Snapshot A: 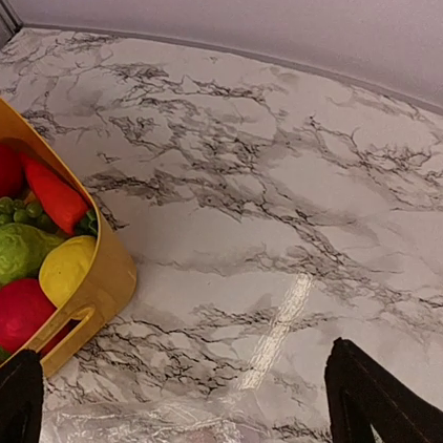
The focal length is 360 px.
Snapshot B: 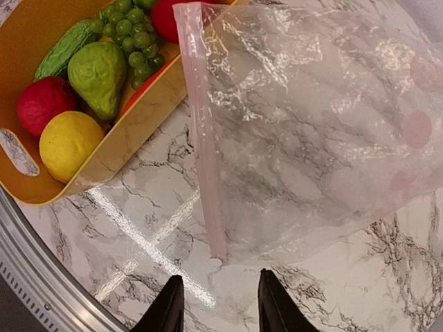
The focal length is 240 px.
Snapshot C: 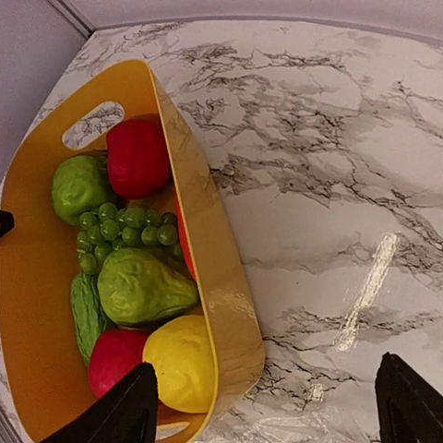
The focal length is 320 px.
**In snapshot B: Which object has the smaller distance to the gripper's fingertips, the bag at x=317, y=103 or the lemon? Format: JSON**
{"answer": "lemon"}

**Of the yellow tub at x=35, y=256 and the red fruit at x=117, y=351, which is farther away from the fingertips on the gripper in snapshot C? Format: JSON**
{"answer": "yellow tub"}

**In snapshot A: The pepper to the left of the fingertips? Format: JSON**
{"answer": true}

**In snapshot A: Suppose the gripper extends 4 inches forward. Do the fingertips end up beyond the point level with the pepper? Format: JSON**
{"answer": false}

